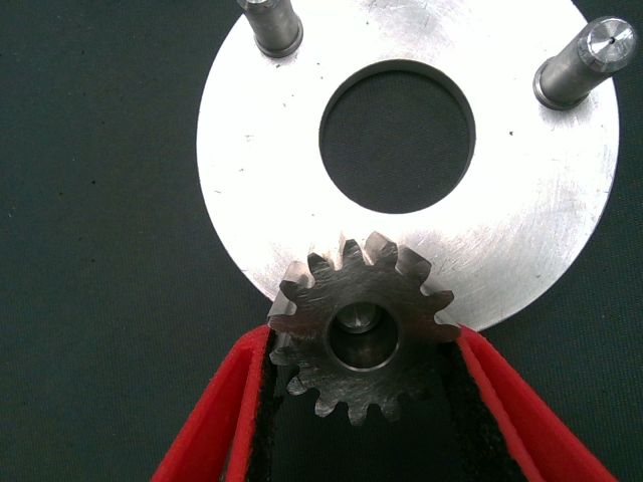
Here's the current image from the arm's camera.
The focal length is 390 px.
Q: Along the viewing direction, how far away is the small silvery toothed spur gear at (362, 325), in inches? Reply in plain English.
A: The small silvery toothed spur gear at (362, 325) sits 3.5 in from the camera.
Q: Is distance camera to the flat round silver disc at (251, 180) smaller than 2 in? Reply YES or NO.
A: NO
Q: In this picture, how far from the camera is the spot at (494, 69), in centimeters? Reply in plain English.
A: Relative to the camera, the spot at (494, 69) sits at a depth of 12.0 cm.
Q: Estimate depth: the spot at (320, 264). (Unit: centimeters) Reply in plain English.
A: The distance between the lens and the spot at (320, 264) is 8.1 cm.
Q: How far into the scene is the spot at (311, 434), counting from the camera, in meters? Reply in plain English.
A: The distance between the lens and the spot at (311, 434) is 0.137 m.
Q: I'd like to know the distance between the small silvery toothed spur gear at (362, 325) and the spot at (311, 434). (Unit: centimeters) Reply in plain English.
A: The straight-line distance between the small silvery toothed spur gear at (362, 325) and the spot at (311, 434) is 6.9 cm.
